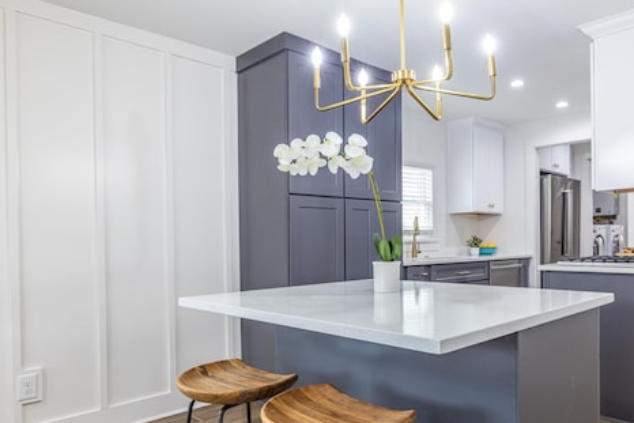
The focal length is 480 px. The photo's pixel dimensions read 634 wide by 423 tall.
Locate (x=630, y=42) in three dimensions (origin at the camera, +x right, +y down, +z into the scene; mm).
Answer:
(1881, -1012, 2804)

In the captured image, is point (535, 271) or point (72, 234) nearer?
point (72, 234)

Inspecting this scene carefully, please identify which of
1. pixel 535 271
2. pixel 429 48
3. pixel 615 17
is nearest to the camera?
pixel 615 17

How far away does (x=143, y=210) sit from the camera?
10.4 feet

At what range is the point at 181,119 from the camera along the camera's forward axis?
338 centimetres

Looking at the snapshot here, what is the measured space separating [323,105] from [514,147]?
3148 mm

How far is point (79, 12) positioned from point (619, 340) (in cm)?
369

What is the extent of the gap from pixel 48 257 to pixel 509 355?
8.32 feet

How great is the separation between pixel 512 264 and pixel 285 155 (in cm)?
406

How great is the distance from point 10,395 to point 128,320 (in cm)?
68

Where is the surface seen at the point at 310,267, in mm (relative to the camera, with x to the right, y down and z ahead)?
(-35, 377, 3243)

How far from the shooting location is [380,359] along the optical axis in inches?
64.3

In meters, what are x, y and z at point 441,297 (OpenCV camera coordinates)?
(0.46, 0.31, 1.73)

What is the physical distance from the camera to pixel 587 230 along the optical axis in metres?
6.34

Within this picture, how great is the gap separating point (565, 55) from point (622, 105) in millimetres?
789

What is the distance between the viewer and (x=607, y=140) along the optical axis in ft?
9.43

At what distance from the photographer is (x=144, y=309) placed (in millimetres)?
3142

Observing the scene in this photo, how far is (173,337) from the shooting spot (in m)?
3.24

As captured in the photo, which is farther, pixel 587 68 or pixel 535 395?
pixel 587 68

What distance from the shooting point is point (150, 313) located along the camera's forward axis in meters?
3.16

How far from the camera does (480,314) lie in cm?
128

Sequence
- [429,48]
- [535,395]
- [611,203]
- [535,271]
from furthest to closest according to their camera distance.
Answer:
1. [611,203]
2. [535,271]
3. [429,48]
4. [535,395]

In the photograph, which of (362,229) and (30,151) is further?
(362,229)
